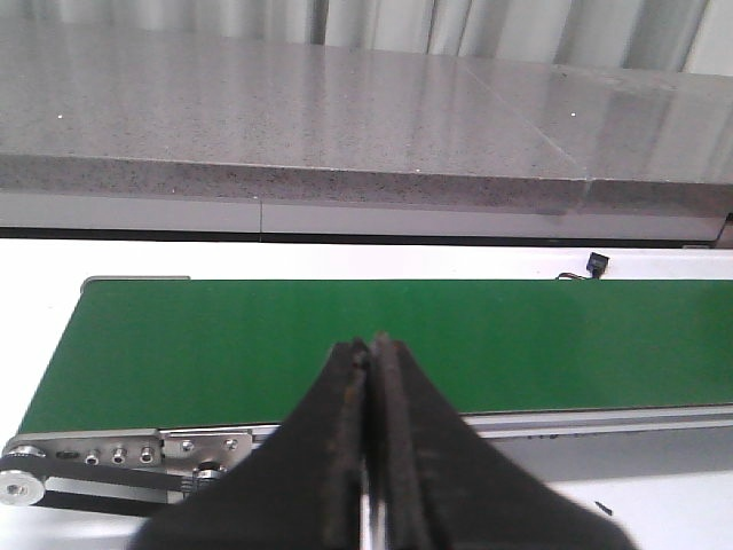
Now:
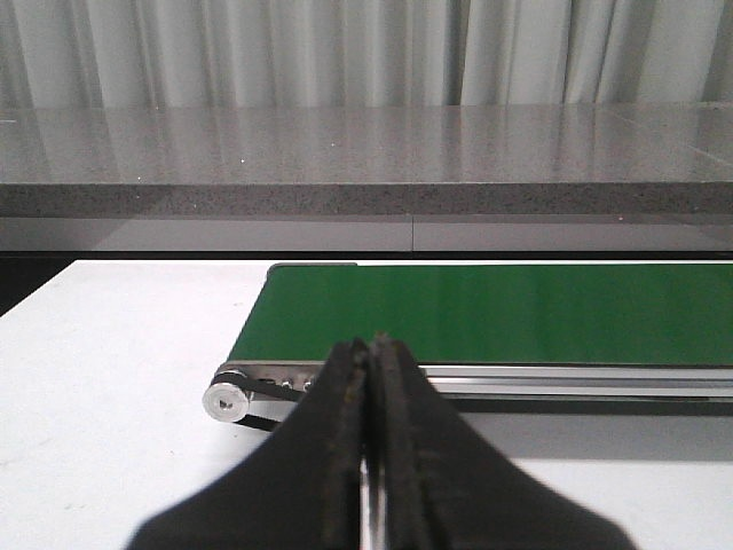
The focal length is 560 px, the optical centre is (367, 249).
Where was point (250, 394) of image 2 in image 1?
[45, 479]
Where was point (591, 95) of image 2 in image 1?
[455, 47]
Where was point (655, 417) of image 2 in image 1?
hidden
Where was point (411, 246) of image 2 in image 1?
[257, 228]
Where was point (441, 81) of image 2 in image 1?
[305, 16]
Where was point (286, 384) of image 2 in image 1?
[93, 459]
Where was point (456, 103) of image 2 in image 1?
[320, 42]
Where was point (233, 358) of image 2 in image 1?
[24, 430]
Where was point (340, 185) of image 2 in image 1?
[178, 163]
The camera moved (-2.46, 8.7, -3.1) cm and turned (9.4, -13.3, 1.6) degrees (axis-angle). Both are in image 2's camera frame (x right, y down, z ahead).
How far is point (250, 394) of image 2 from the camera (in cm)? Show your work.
Same point in image 1: (45, 479)
Lens distortion: small
Without the rotation = (45, 479) rotated by (-9.4, 13.3, -1.6) degrees = (189, 572)
Shift in y = 572 - 394 = 178 px
Pixels from centre = 572 - 249 = 323 px
Depth = (focal length * move down - pixels from centre * move ahead) / shift = (560 * 8.7 - 323 * (-3.1)) / 178 = (4872 - (-1001.3)) / 178 = 5873.3 / 178 = 33.0 cm
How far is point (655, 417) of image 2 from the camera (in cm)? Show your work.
Same point in image 1: hidden, so can't triangulate
Depth ~ 40.2 cm
